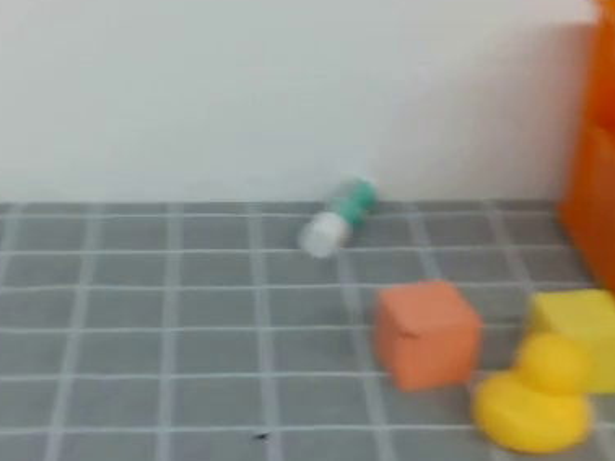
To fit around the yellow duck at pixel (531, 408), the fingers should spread 45mm.
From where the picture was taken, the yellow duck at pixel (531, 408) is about 429mm away.
